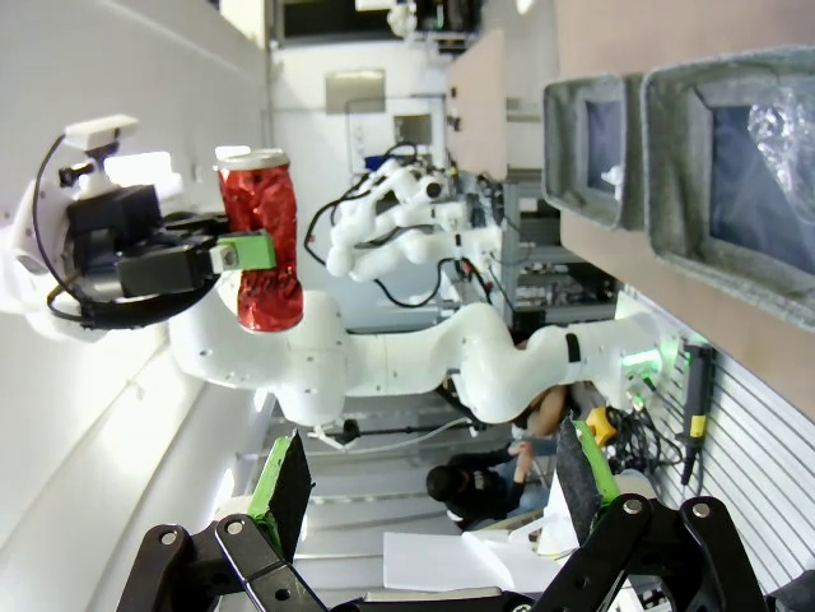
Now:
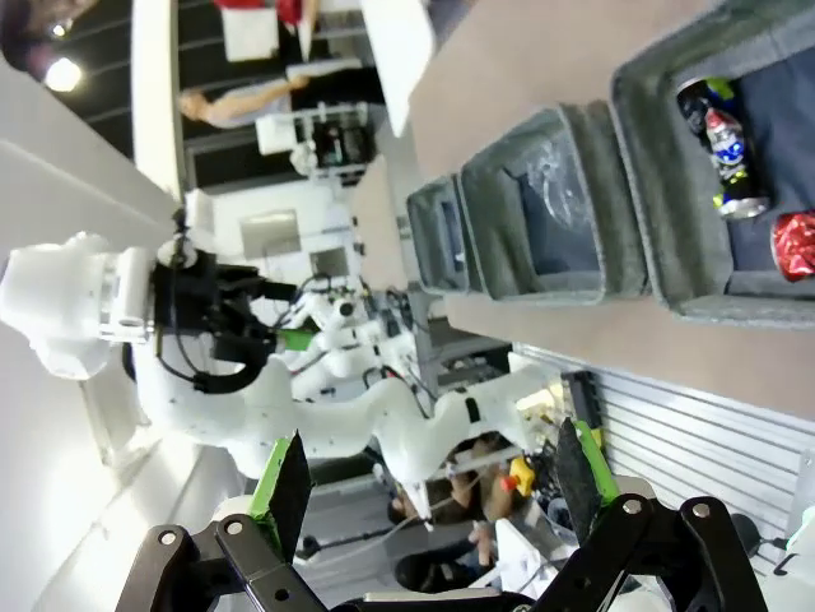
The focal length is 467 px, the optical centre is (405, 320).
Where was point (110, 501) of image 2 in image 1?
[149, 357]
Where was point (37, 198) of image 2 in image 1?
[104, 41]
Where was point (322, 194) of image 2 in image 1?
[416, 58]
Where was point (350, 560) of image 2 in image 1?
[384, 435]
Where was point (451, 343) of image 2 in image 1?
[541, 248]
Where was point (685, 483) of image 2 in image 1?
[782, 516]
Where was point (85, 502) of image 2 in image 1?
[124, 358]
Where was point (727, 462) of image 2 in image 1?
out of view
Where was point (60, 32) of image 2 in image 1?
out of view
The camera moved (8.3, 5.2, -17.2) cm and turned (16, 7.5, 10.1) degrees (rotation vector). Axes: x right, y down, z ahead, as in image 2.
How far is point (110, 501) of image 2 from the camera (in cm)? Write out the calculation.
Match in image 1: (149, 357)
Lens distortion: too large to triangulate
Depth ≈ 212.3 cm
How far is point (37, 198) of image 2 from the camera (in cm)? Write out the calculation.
Match in image 1: (104, 41)
Lens distortion: too large to triangulate
Depth ≈ 203.9 cm
